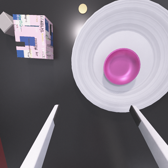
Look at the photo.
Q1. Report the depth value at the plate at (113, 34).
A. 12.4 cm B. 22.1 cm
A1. B.

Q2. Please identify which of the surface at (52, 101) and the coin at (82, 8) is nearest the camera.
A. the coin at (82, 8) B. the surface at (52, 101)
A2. A.

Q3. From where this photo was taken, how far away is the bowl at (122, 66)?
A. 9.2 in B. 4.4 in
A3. A.

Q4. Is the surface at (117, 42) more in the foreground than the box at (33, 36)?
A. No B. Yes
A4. A.

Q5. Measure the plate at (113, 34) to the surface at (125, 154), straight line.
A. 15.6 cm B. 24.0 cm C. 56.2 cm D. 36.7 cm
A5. D.

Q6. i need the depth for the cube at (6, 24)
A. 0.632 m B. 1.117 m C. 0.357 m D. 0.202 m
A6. D.

